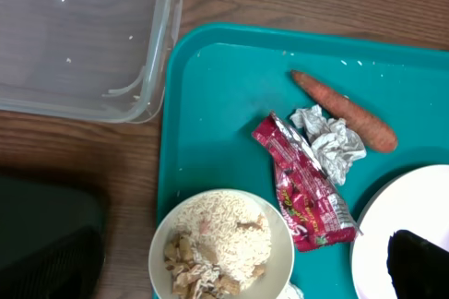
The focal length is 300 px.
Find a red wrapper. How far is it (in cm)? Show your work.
Position in the image: (314, 209)
Edges: (269, 116), (330, 244)
Apparent span = √((330 - 269)² + (244 - 116)²) = 142 px
True span ≈ 13.1 cm
Distance from the camera = focal length × true span / apparent span = 300 × 13.1 / 142 = 27.7 cm
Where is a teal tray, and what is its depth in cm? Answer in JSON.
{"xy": [443, 94], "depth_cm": 32.4}
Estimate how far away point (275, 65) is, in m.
0.29
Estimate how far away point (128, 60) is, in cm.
26.9
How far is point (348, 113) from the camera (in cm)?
27.9
